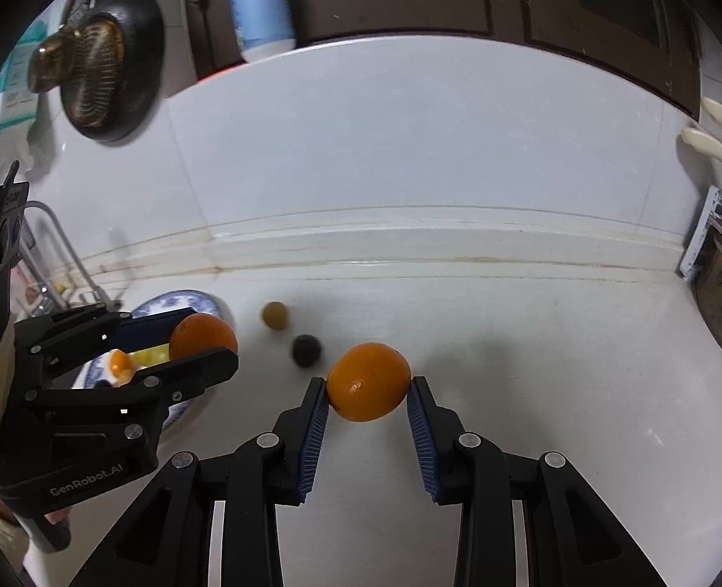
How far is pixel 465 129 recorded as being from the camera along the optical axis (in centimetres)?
23.8

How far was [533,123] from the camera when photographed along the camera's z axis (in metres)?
0.22

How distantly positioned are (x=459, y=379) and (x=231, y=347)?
0.17 m

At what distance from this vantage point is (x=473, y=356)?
22.9 cm

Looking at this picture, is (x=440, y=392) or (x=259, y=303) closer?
(x=440, y=392)

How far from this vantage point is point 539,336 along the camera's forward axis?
0.760ft

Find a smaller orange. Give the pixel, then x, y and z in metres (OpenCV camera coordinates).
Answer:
[369,387], at (0.003, 0.035, 0.105)

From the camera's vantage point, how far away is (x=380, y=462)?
174 mm

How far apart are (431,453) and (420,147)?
0.27m

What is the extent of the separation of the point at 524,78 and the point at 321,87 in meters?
0.19

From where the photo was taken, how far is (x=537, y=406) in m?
0.18

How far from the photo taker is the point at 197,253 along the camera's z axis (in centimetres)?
36.3

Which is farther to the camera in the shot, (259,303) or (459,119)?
(259,303)

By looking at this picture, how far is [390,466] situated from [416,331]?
0.403 ft

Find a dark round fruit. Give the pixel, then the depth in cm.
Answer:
(306, 350), 23.2 cm

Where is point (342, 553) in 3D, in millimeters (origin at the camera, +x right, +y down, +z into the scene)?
(-12, 159, 127)

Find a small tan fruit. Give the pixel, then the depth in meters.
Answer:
[274,316], 0.266 meters

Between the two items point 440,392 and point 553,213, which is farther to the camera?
point 553,213

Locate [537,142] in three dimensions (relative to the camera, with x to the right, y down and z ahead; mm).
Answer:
(177, -156, 229)

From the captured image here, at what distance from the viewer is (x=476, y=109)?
0.22 metres
